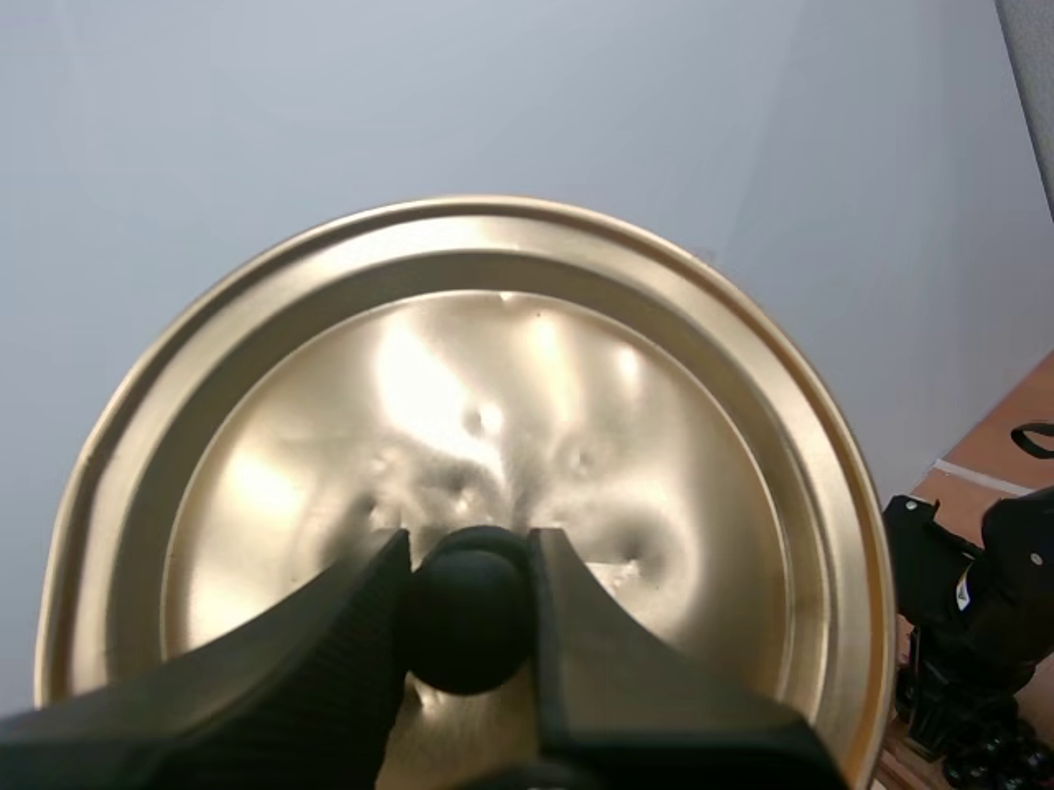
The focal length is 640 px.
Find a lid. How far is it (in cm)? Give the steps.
Pixel: (430, 369)
Endpoints: (93, 431), (878, 511)
Span in the image = √((878 - 93)² + (511 - 431)²) = 789 px
Actual span ≈ 15.8 cm
Depth = focal length · actual span / span in the image = 640 · 15.8 / 789 = 12.8 cm
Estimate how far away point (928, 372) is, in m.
0.655
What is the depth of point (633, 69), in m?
0.457
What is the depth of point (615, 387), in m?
0.143
